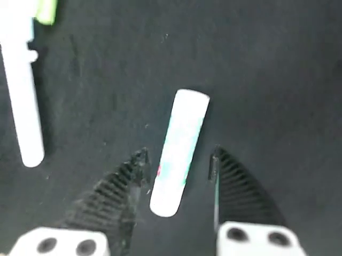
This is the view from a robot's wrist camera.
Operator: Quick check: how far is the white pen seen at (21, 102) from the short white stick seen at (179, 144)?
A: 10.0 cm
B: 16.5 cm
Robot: A
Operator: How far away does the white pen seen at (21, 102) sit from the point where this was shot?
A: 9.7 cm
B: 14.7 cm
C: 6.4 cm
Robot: B
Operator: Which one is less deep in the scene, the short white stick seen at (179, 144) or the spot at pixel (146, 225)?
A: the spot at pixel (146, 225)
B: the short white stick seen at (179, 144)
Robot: B
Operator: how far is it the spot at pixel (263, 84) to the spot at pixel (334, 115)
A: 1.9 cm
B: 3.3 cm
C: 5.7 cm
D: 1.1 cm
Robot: C
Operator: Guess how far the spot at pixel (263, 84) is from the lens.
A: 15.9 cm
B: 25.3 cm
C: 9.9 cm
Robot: A
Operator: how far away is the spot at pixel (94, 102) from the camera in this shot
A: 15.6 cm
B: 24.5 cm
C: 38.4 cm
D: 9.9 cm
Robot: A
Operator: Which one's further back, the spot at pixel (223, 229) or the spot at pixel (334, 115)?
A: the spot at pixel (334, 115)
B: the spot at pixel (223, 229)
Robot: A
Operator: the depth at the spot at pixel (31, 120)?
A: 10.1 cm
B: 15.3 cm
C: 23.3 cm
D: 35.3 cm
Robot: B
